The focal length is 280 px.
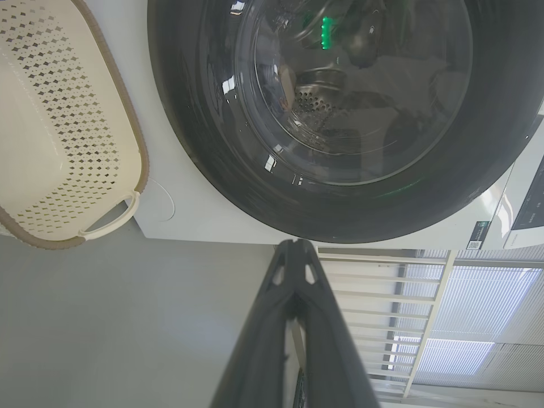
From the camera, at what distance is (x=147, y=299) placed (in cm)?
64.8

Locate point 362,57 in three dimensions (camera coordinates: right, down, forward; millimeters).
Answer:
(120, -195, 351)

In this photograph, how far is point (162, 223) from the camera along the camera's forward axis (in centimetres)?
56.8

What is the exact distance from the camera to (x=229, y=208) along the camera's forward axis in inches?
20.03

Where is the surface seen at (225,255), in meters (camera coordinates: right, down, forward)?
(-0.165, 0.188, 1.035)

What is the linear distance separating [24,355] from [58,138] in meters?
0.32

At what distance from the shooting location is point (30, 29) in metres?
0.36

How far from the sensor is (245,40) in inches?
13.47

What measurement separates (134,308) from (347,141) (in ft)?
1.79

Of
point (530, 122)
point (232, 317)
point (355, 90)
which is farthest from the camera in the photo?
point (232, 317)

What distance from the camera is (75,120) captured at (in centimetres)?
44.0

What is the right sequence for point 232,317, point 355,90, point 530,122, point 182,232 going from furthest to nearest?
point 232,317, point 182,232, point 355,90, point 530,122

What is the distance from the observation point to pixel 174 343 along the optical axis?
74.5cm

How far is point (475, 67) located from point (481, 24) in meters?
0.05

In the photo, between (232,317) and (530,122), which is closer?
(530,122)

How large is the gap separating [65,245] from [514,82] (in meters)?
0.54

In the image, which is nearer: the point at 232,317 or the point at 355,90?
the point at 355,90

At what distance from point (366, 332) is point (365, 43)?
1.67 meters

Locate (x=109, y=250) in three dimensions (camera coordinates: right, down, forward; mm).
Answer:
(-303, 88, 550)

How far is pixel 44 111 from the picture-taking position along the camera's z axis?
0.43m

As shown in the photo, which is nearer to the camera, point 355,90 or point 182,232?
point 355,90

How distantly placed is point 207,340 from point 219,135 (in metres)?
0.75

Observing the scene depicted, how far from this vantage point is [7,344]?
0.38 m
